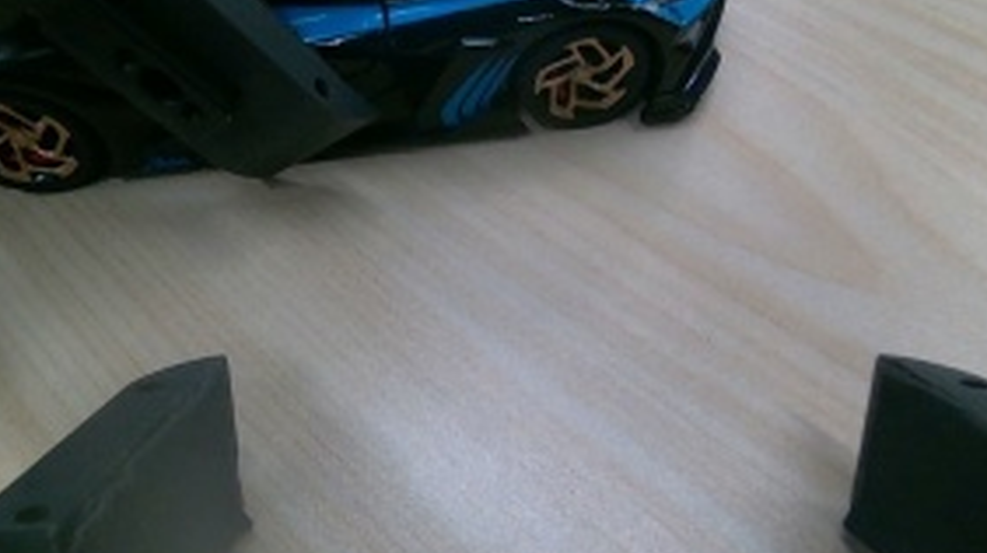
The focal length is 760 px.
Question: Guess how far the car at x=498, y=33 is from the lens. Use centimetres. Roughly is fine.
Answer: The depth is 12 centimetres.

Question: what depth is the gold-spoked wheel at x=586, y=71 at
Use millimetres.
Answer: Its depth is about 123 millimetres.

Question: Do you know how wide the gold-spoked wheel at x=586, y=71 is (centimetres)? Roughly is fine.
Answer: The gold-spoked wheel at x=586, y=71: about 2 centimetres.

